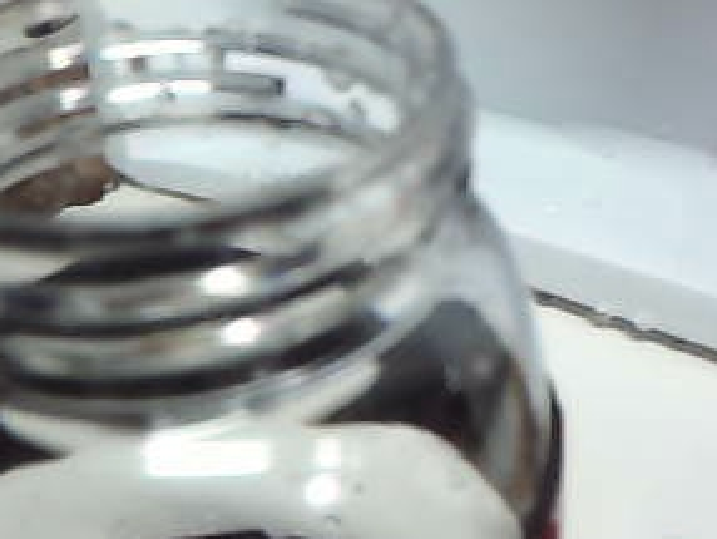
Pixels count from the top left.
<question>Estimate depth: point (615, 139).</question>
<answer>30 centimetres.</answer>
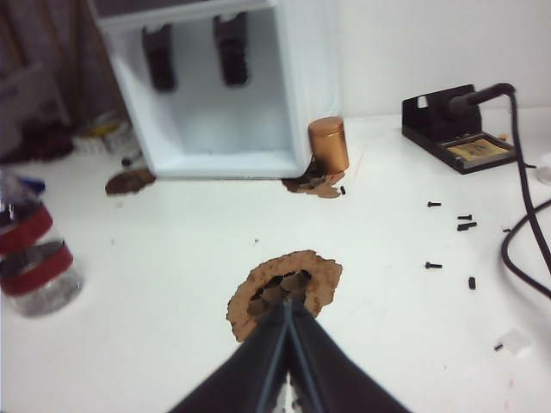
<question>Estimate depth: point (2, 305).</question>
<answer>40 centimetres.</answer>
